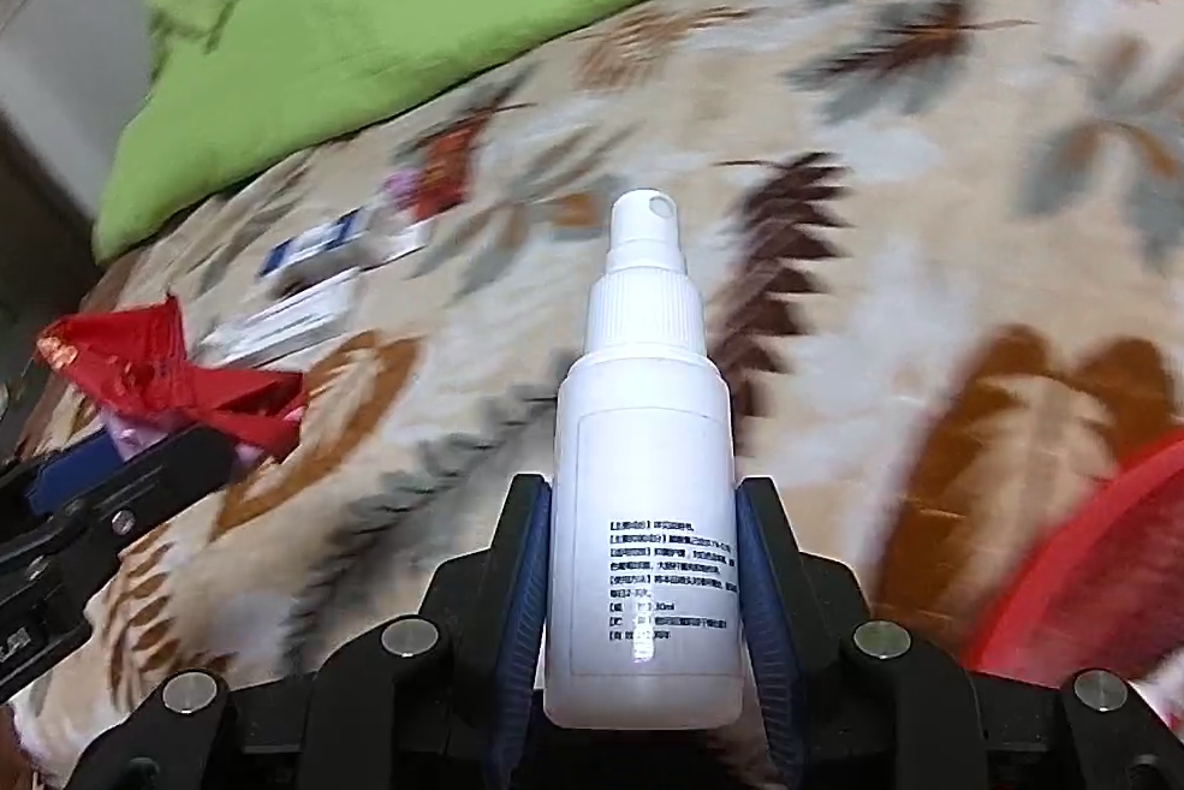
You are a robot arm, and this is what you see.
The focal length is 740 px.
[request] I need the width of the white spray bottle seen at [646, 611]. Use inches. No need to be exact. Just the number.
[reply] 1
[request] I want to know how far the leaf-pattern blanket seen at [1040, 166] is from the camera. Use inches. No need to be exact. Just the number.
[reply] 11
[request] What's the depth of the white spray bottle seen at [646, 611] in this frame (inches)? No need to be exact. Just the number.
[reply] 4
